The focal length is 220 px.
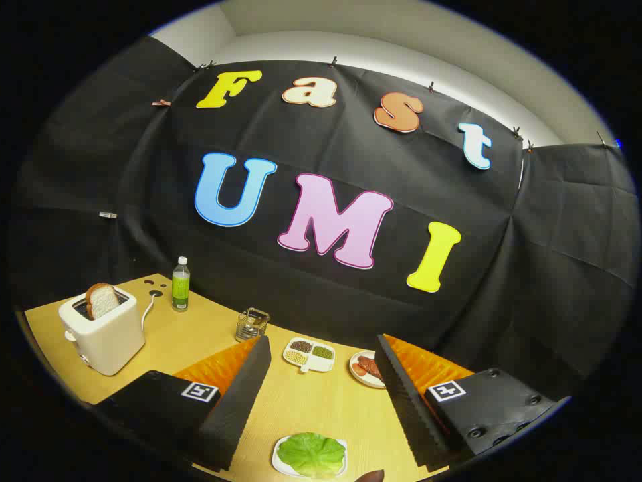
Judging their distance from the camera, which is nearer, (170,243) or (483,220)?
(483,220)

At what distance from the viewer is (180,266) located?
599 mm

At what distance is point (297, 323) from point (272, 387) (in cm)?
36.5

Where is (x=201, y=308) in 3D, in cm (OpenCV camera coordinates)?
(-43.3, 27.4, 67.2)

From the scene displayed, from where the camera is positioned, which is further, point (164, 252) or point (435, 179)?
point (164, 252)

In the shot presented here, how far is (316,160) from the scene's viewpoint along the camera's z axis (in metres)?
0.714

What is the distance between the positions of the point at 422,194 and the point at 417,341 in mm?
676

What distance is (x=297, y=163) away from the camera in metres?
0.719

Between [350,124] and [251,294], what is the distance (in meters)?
0.811

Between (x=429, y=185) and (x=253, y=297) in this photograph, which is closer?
(x=429, y=185)

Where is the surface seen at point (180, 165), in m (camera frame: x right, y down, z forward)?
(-0.601, -0.377, 0.742)

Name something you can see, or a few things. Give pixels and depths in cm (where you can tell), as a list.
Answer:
- white toaster [103, 331]
- wooden table [295, 402]: 37.5 cm
- green-labelled bottle [180, 284]: 59.2 cm
- small white tray [277, 461]
- small glass [251, 323]

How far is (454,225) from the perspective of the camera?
0.710 m

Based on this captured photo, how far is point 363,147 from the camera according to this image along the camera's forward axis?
2.300ft

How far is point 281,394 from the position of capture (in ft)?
1.289

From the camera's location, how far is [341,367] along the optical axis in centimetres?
56.1

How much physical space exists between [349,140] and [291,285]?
2.052ft

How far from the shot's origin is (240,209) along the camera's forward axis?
74.5 centimetres
